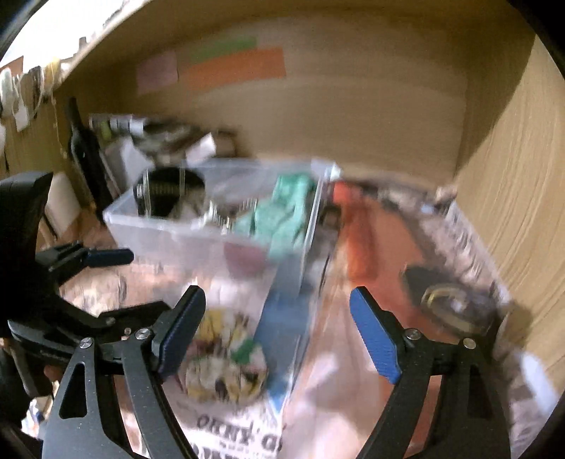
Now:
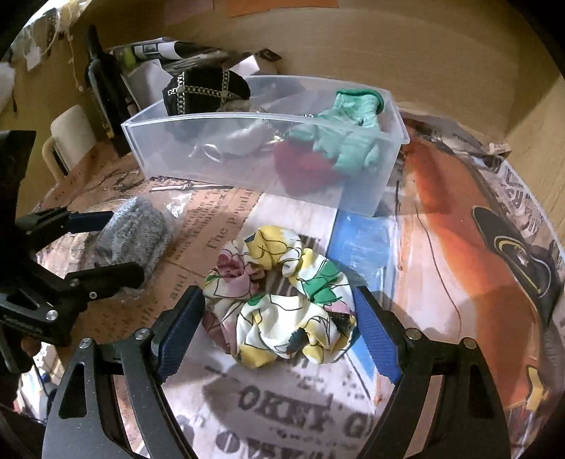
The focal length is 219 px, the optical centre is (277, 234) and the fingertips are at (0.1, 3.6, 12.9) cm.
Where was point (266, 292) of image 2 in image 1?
[213, 355]
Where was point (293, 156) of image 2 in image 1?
[236, 247]
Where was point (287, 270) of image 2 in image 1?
[223, 342]
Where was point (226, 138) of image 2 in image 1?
[186, 228]
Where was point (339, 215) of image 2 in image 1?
[269, 296]
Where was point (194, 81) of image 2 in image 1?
[156, 179]
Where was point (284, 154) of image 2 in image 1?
[229, 245]
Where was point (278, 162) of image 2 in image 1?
[226, 251]
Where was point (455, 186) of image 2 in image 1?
[388, 248]
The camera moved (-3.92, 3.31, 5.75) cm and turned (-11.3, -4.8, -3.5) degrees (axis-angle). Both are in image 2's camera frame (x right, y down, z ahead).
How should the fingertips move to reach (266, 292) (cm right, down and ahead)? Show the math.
Same point in image 1: (213, 355)
Lens distortion: too large to triangulate
Estimated depth: about 12.5 cm
Right of the camera = (x - centre x) * depth / focal length = (266 - 277) * 12.5 / 219 = -0.6 cm
Down from the camera = (y - centre y) * depth / focal length = (292 - 234) * 12.5 / 219 = 3.3 cm
Offset = (right, down, depth) - fingertips = (-0.6, 3.3, 12.5) - (0.1, 3.6, 12.9) = (-0.7, -0.3, -0.4) cm
Between the fingers? yes
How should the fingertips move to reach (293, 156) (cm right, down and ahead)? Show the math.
Same point in image 1: (236, 247)
Lens distortion: too large to triangulate
Estimated depth: about 14.5 cm
Right of the camera: about 1.1 cm
Down from the camera: about -5.4 cm
Offset = (right, down, depth) - fingertips = (1.1, -5.4, 14.5) - (0.1, 3.6, 12.9) = (1.0, -9.0, 1.6) cm
Between the fingers? no
